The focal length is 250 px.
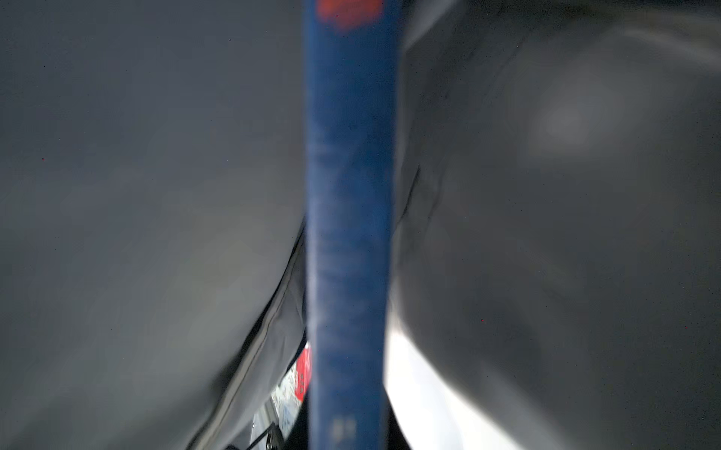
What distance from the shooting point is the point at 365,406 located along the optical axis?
5.7 cm

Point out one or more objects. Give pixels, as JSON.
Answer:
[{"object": "blue book", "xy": [351, 233]}]

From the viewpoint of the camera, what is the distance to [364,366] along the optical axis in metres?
0.058

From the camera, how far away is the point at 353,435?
2.22 inches
